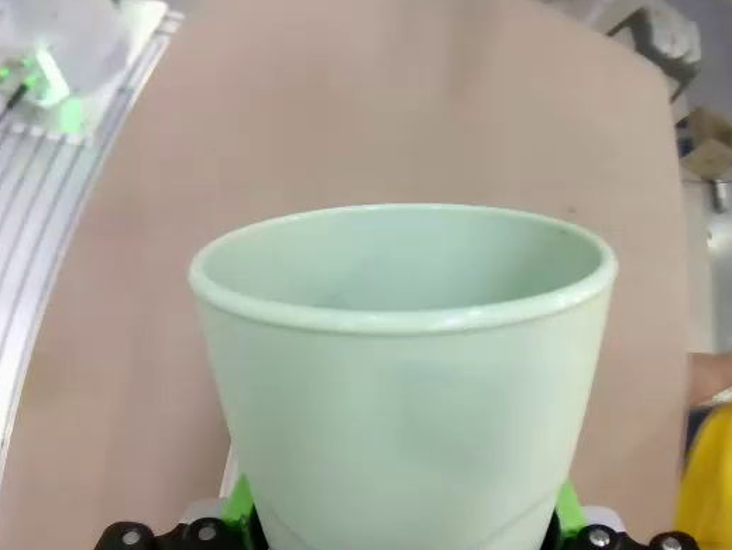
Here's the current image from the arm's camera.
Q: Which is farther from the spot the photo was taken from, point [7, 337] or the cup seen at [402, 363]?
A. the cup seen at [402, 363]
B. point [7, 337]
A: B
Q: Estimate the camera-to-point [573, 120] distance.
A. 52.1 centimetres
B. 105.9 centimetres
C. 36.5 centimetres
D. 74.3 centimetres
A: A
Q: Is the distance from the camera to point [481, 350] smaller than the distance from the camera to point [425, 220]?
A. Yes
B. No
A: A
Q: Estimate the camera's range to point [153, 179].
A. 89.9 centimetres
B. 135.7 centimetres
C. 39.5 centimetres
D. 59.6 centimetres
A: C
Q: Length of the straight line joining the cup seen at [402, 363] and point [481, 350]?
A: 1.0 centimetres
